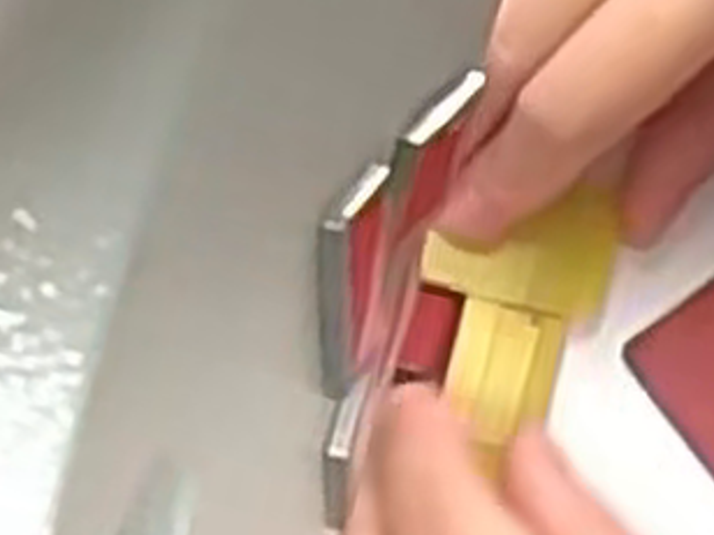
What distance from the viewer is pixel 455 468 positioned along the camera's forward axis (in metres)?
0.283

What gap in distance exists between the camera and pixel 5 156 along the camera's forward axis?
0.277 ft

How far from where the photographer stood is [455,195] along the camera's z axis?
13.38 inches

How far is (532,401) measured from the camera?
34.0 cm

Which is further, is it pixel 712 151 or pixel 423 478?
pixel 712 151

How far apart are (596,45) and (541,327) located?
0.062 metres

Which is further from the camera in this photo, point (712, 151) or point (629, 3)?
point (712, 151)

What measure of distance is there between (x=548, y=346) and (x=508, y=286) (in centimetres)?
1.3

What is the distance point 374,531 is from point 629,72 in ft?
0.284

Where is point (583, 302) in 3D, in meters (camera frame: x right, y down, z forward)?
(0.042, 0.007, 0.343)

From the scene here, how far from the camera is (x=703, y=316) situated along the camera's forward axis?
1.141 feet

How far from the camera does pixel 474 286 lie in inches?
13.51

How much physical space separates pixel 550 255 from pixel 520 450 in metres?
0.045

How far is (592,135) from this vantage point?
1.012ft

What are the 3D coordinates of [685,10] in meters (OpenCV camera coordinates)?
(0.053, -0.042, 0.295)

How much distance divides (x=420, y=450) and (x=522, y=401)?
0.058 m

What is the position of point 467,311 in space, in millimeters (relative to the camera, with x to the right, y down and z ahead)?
(21, 8, 344)

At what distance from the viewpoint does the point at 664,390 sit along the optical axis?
1.126 feet

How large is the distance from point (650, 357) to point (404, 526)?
0.286ft

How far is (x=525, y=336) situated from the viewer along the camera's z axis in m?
0.341
